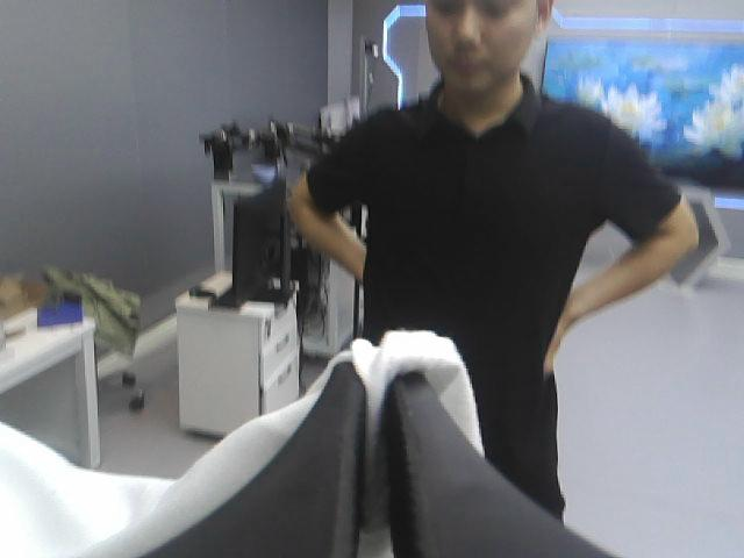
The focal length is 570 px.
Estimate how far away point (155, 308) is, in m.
3.734
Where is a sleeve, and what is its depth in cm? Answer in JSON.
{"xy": [636, 197], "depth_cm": 93.1}
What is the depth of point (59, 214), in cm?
297.1
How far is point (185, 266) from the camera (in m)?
3.985
